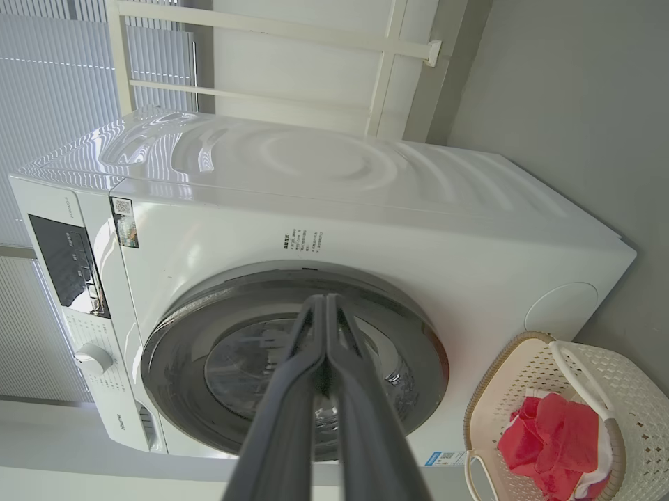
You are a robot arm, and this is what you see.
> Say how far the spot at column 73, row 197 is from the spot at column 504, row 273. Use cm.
54.6 cm
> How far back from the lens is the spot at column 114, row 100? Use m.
1.229 m
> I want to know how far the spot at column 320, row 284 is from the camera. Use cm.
41.4 cm
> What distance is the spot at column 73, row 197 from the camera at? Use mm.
386 mm
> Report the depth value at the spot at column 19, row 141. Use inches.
50.1 in
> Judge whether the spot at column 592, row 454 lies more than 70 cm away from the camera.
no
